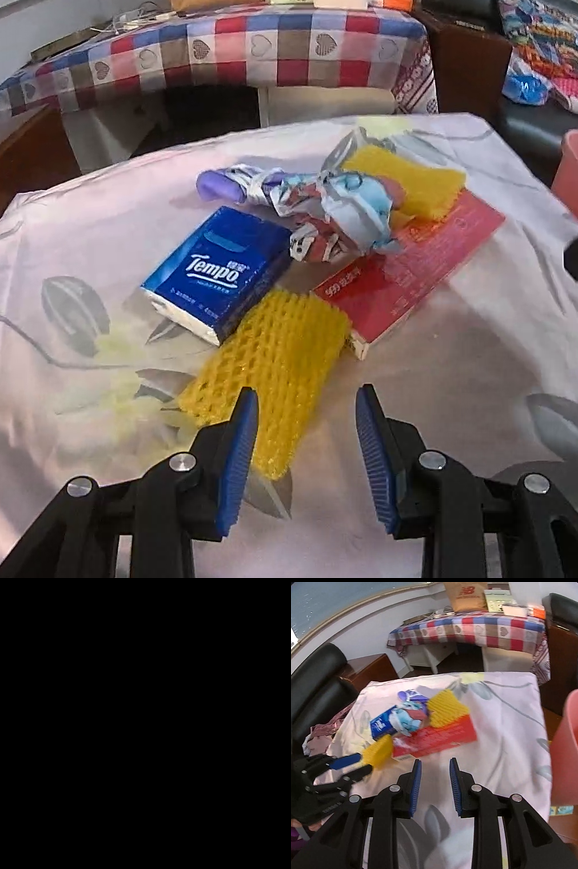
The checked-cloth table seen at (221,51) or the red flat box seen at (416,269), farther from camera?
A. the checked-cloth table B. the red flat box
A. the checked-cloth table
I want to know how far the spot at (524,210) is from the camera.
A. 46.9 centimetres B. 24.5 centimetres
B. 24.5 centimetres
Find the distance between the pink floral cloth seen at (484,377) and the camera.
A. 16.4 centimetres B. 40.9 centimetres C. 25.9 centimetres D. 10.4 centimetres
A. 16.4 centimetres
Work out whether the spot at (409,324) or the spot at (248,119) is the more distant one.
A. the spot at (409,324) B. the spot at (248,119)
B. the spot at (248,119)
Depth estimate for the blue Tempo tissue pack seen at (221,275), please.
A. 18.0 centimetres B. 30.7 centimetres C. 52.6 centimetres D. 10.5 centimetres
A. 18.0 centimetres
